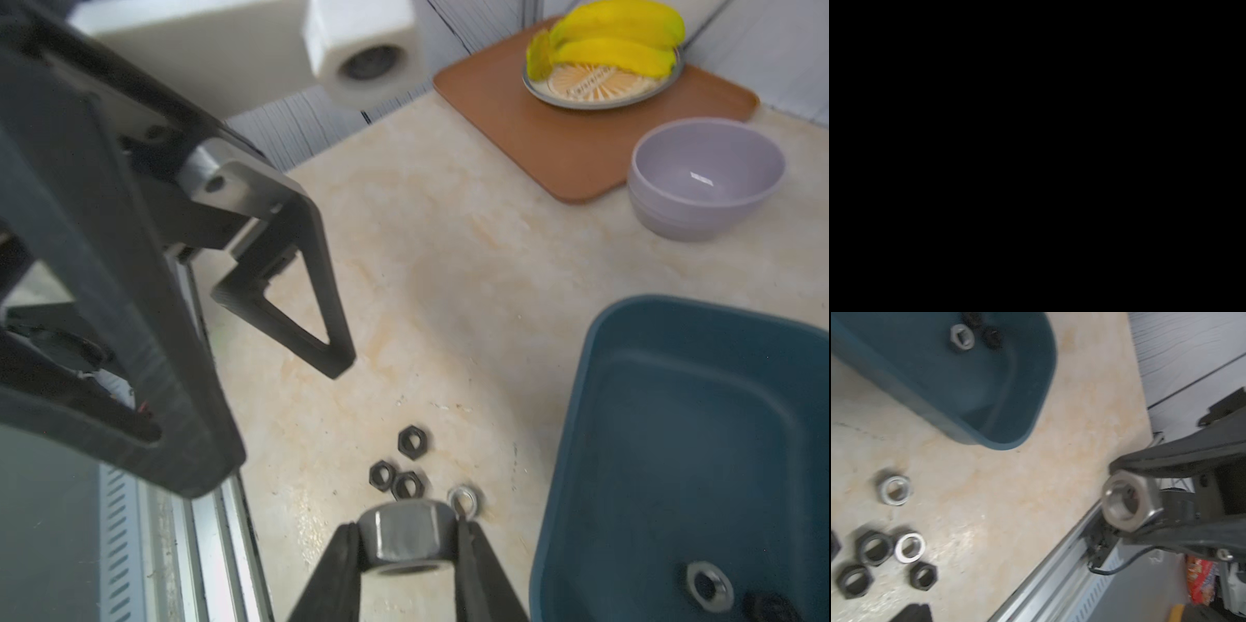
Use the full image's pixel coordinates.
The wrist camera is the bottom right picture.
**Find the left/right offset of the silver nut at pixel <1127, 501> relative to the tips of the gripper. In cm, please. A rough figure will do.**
3cm right.

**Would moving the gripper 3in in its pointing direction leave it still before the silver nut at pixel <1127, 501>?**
No.

